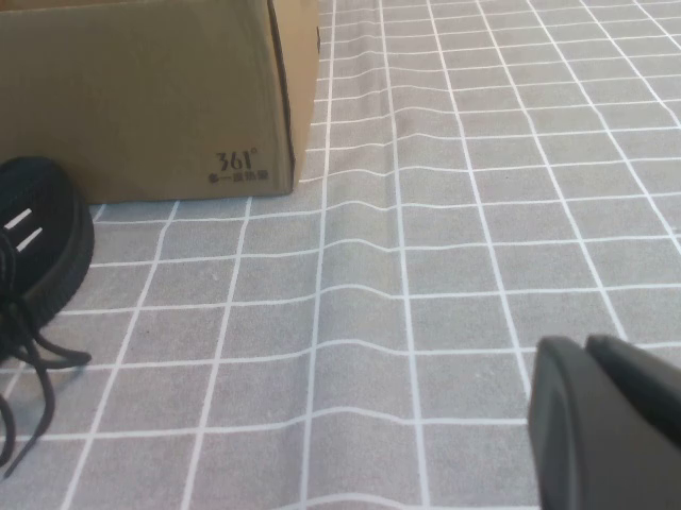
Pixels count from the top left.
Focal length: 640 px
Where along the depth axis is pixel (478, 401), counting from the camera, in inches?
10.7 inches.

Between pixel (436, 343) and pixel (478, 401), how far is it, in inches?
1.4 inches.

Which one is more distant from the lens: pixel (254, 194) or pixel (355, 101)?
Pixel (355, 101).

Measured from the camera, is pixel (285, 440) farther than pixel (647, 186)?
No.

Tell me the distance from the viewpoint to pixel (356, 216). Answer in inches.
14.8 inches.

